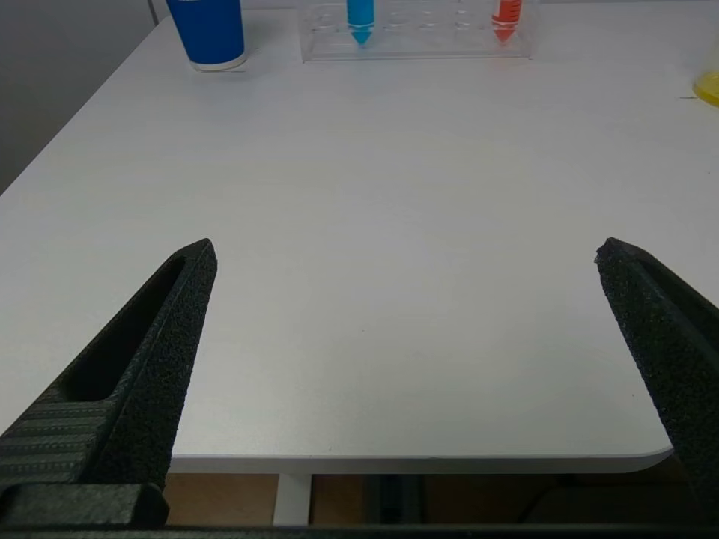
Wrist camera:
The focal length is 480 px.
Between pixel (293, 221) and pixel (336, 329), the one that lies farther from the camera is pixel (293, 221).
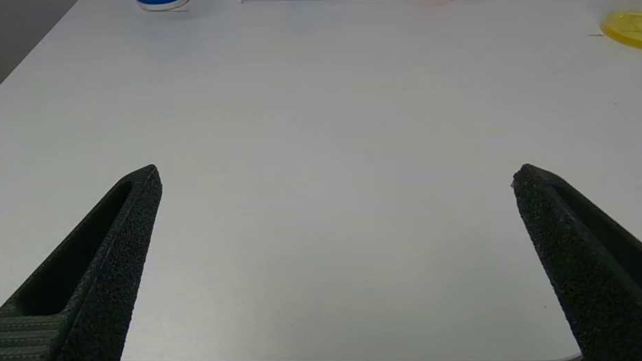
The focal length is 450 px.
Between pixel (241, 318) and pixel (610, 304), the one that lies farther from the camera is pixel (241, 318).
